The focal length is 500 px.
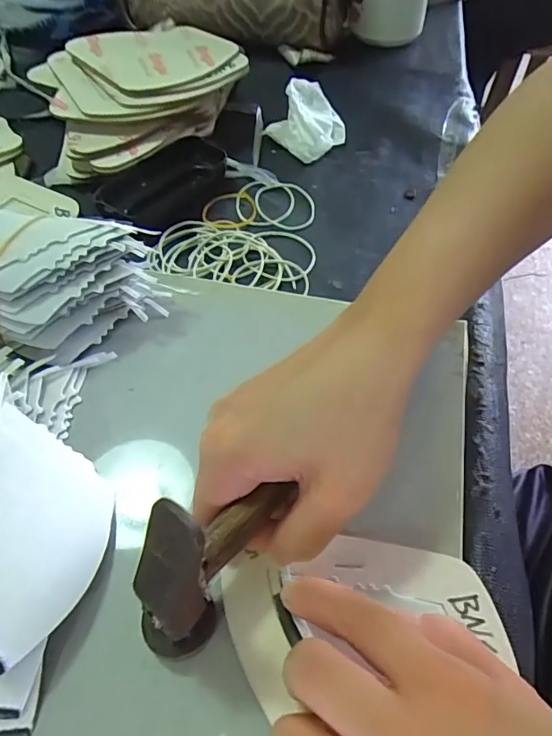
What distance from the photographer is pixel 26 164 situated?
443 millimetres

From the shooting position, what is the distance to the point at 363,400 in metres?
0.184

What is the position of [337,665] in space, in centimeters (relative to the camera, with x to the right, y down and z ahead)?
(2.0, 9.8, 16.2)

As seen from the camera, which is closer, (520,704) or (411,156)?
(520,704)

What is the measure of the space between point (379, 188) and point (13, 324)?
1.034ft

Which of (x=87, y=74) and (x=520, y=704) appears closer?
(x=520, y=704)

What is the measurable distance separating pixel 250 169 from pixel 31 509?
0.325 metres

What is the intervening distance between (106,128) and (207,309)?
21.0 cm

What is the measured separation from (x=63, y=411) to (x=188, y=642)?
0.459 ft

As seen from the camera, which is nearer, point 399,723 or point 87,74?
point 399,723

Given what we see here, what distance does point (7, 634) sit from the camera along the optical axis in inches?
7.44

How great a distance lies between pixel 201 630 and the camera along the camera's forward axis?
0.201 m

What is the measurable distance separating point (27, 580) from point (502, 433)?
0.250 metres

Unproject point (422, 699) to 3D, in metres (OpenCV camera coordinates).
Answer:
(0.045, 0.103, 0.153)

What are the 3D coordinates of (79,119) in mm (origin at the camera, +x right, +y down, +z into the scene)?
(-161, -204, 407)

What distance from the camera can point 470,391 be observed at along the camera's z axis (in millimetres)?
296

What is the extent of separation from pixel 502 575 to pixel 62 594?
0.199 meters

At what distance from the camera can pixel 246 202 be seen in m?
0.413

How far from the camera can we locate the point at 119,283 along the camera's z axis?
283 millimetres

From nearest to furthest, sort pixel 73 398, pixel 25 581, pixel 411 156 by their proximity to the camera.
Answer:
1. pixel 25 581
2. pixel 73 398
3. pixel 411 156

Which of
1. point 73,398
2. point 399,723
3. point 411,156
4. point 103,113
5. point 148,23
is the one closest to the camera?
point 399,723

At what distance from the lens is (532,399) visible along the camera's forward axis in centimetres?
113.8

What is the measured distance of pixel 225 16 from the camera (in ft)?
1.666
